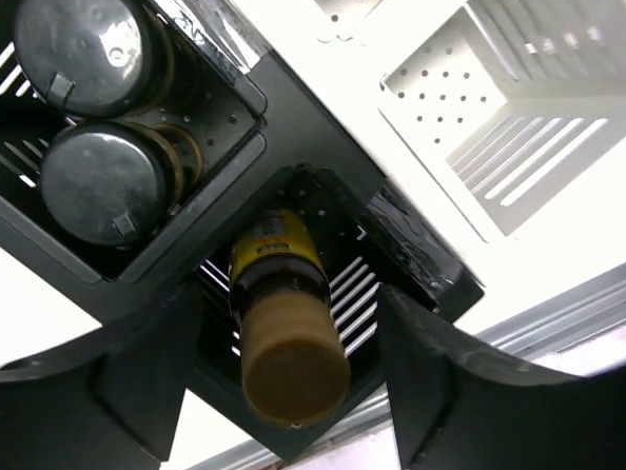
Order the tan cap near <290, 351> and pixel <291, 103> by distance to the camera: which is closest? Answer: tan cap near <290, 351>
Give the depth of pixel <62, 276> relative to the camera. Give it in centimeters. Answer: 13.6
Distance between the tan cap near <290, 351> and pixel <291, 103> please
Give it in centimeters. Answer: 7.6
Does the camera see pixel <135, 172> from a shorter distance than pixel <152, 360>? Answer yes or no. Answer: no
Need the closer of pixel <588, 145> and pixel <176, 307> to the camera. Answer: pixel <176, 307>
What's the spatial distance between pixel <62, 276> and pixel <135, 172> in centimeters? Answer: 4.5
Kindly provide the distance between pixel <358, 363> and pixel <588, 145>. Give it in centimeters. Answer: 12.2
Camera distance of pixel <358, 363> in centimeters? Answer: 16.7
